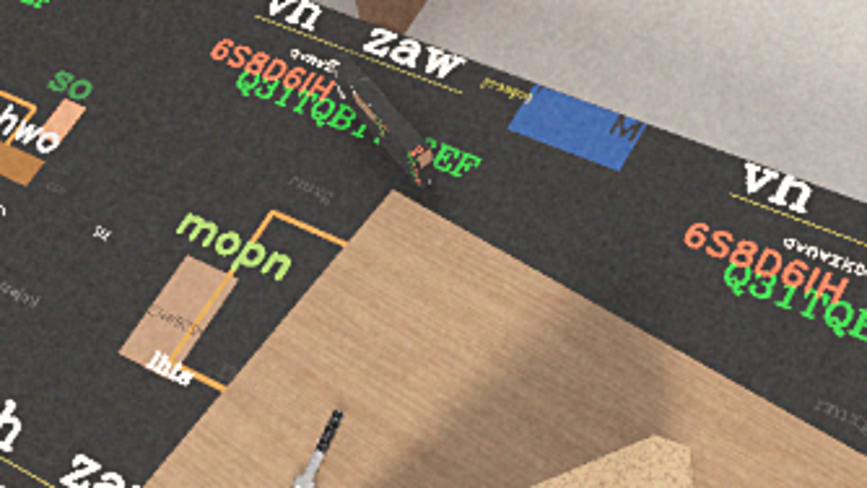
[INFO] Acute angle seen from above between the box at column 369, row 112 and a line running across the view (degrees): 55
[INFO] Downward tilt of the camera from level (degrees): 58
